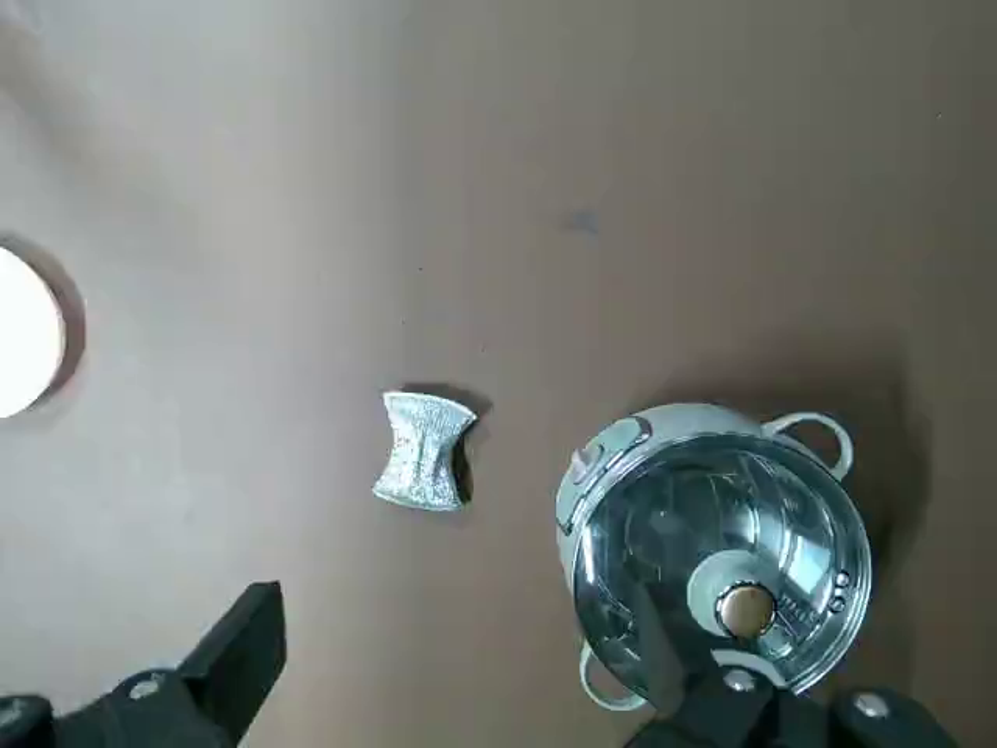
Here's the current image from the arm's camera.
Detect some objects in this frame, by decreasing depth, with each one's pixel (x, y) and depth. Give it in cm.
white round plate: [31, 324]; 61.6 cm
silver sponge: [426, 427]; 59.9 cm
clear glass lid: [616, 578]; 56.2 cm
white cooking pot: [812, 557]; 50.0 cm

